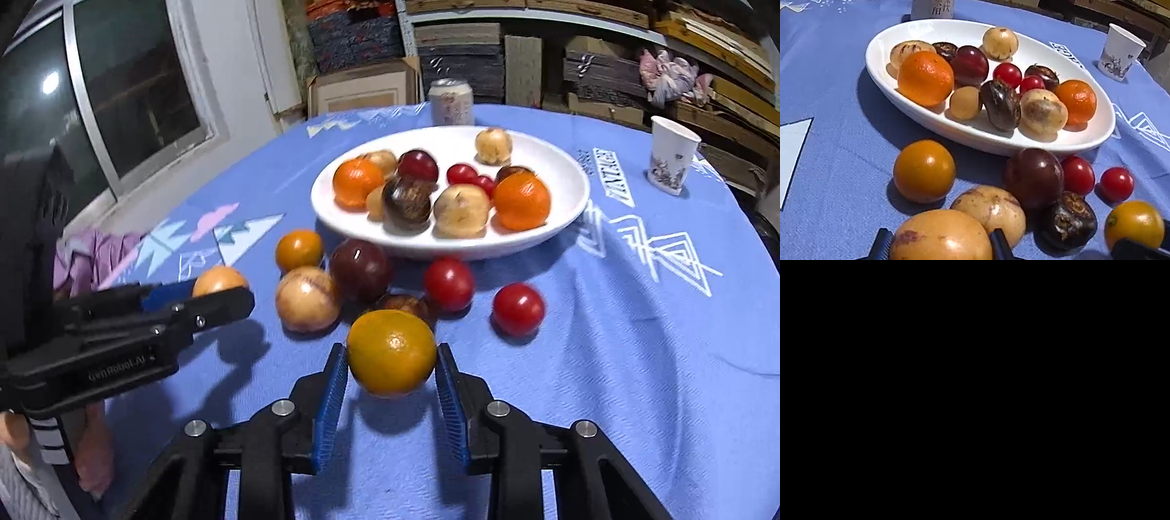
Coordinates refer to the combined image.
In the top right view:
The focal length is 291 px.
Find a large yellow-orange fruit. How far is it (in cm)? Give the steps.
Position in the image: (941, 253)
Edges: (889, 255), (992, 255)
Span in the image = 992 − 889 = 103 px
Real span ≈ 3.9 cm
Distance from the camera = focal length × real span / span in the image = 291 × 3.9 / 103 = 11.0 cm
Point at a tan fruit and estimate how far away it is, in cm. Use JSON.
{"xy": [991, 211], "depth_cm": 14.9}
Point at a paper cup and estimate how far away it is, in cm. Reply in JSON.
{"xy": [1121, 53], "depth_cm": 38.4}
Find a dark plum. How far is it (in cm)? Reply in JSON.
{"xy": [1033, 177], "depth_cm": 16.3}
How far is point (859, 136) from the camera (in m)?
0.221
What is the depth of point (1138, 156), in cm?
26.1
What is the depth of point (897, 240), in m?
0.110
